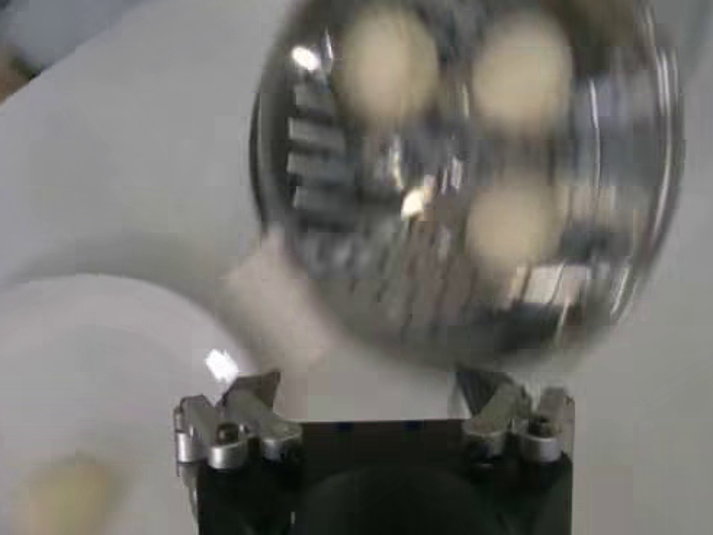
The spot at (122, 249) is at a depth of 450 mm.
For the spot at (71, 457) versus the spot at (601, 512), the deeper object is the spot at (601, 512).
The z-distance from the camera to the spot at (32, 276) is 433 mm.
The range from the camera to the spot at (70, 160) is 432 mm.
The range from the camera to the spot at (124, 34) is 431 mm.
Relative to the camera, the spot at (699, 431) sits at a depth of 643 mm.
